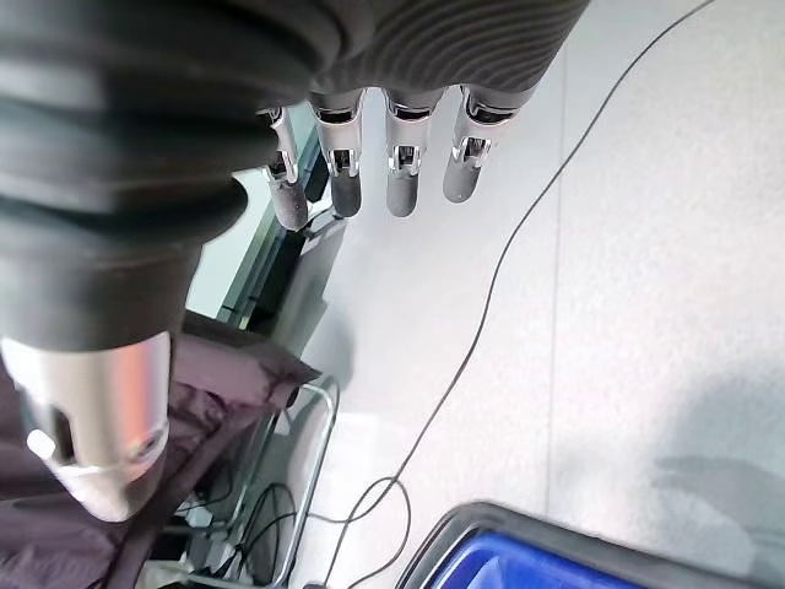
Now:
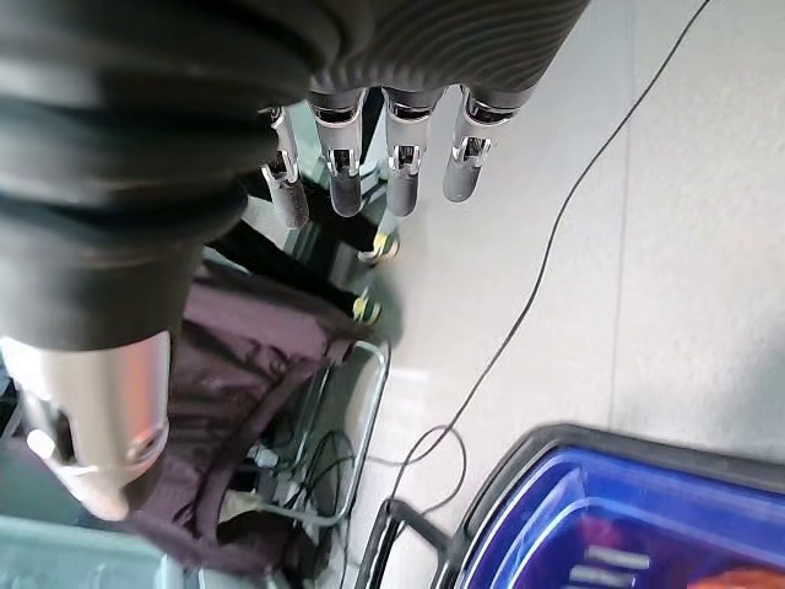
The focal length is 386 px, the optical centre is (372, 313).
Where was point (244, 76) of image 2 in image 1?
on the gripper
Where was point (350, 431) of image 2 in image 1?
[293, 483]
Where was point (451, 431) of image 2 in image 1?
[397, 483]
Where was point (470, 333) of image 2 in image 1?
[416, 377]
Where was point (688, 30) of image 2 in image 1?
[608, 98]
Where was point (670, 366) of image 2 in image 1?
[603, 414]
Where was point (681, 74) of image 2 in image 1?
[602, 138]
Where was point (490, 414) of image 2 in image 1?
[434, 463]
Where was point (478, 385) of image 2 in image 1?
[424, 433]
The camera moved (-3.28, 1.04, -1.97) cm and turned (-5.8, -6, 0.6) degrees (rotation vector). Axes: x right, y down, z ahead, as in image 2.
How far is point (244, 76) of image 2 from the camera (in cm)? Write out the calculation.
Match in image 1: it moves with the camera, so can't triangulate
Depth by eye ≈ 5.0 cm
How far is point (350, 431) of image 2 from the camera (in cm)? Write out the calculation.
Match in image 1: (293, 483)
Lens distortion: small
Corrected for the turn = (293, 483) rotated by (5.8, 6, -0.6) degrees = (338, 437)
Shift in x = 338 - 350 = -12 px
Pixels from centre = 338 - 372 = -34 px
Depth = (focal length × move right - pixels from centre × move ahead) / shift = (386 × (-3.28) - (-34) × (-1.97)) / (-12) = (-1266.08 - 66.98) / (-12) = -1333.06 / (-12) = 111.1 cm
